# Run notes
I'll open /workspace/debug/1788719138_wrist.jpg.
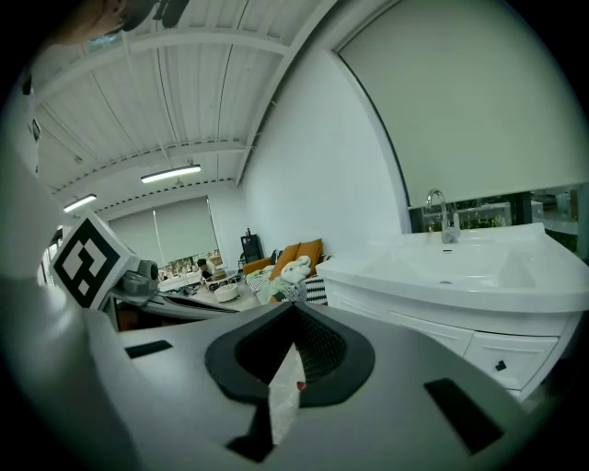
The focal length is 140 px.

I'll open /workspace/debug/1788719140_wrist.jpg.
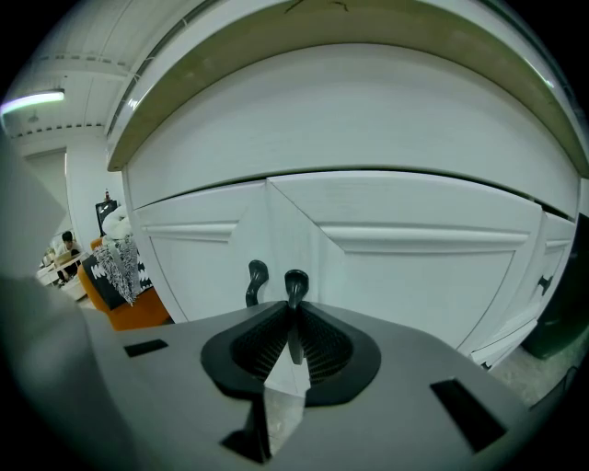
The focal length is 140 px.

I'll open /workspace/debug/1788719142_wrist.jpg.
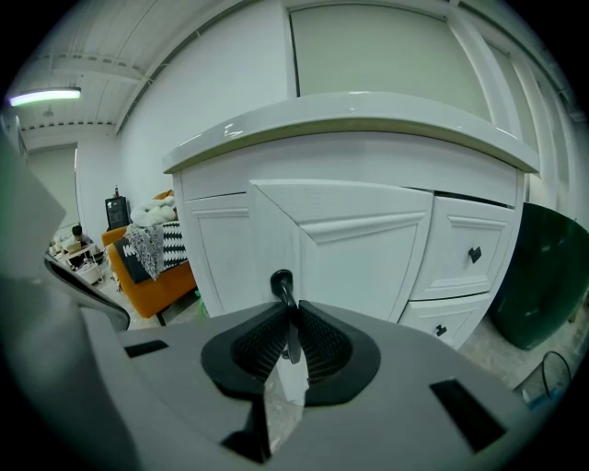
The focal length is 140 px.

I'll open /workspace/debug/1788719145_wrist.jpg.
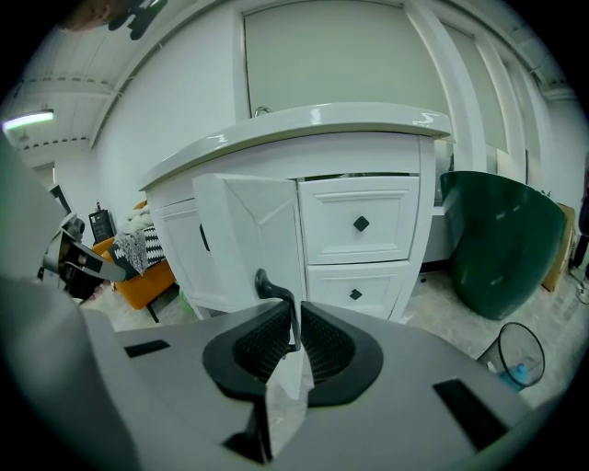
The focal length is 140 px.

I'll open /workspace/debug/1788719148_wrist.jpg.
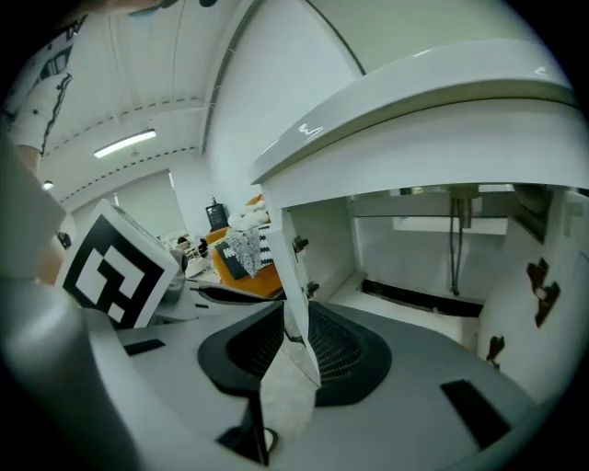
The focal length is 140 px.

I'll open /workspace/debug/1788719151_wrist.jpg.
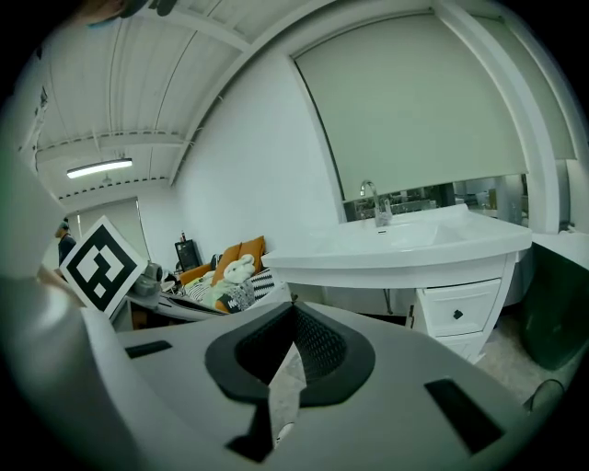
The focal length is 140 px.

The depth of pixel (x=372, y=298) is 0.86m.
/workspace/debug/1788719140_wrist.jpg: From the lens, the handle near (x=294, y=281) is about 0.11m away.
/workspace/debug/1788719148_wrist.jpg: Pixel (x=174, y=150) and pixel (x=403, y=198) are 4.70m apart.
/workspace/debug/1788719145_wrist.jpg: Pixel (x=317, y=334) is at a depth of 0.08m.
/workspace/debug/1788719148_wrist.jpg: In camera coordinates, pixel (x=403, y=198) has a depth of 0.49m.
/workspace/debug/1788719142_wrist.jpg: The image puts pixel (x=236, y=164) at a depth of 0.26m.
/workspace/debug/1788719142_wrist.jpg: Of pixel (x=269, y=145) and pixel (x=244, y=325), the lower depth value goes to pixel (x=244, y=325).
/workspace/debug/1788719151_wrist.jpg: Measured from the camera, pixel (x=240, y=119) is 1.18m away.
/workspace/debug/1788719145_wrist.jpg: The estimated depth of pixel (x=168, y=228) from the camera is 0.44m.
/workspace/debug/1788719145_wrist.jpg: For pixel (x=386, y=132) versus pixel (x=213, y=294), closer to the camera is pixel (x=386, y=132).
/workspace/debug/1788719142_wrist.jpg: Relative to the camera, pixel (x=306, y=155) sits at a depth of 0.22m.
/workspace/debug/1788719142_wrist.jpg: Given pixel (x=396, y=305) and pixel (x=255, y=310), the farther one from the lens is pixel (x=396, y=305).
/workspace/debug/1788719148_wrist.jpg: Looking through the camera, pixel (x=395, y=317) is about 0.38m away.
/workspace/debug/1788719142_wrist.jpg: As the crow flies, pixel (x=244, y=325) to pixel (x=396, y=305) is 0.31m.
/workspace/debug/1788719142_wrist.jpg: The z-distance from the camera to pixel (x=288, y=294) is 0.10m.
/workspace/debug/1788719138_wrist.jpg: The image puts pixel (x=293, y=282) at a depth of 1.07m.
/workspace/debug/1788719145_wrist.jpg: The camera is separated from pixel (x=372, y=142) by 0.25m.
